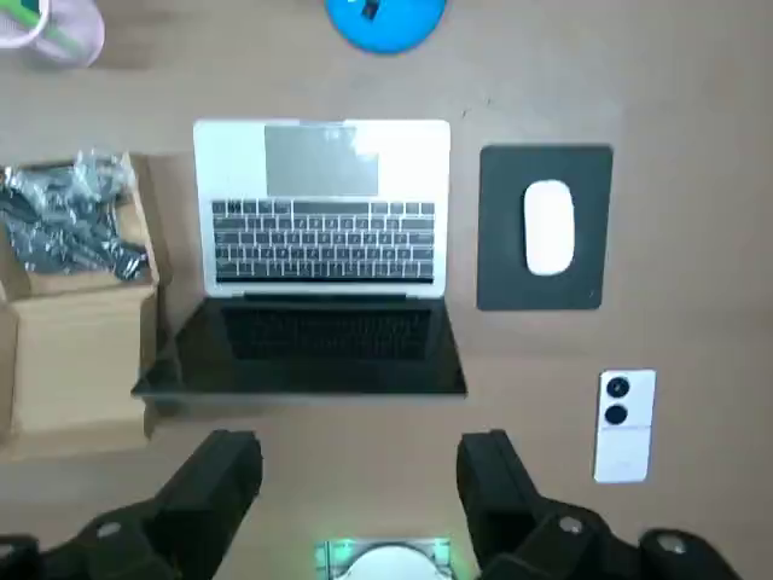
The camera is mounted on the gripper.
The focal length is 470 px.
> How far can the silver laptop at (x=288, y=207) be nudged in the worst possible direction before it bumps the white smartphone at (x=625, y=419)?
approximately 0.245 metres
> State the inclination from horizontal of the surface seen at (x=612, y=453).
approximately 0°
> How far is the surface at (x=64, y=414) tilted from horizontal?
approximately 20°
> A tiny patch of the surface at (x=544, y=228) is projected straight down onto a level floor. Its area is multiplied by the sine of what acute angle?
approximately 86°
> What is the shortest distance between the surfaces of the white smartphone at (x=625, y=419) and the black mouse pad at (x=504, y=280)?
approximately 0.091 metres
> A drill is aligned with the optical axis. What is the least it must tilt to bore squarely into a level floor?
approximately 12°
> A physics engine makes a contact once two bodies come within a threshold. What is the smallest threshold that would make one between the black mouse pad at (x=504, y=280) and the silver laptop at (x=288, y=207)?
approximately 0.038 metres
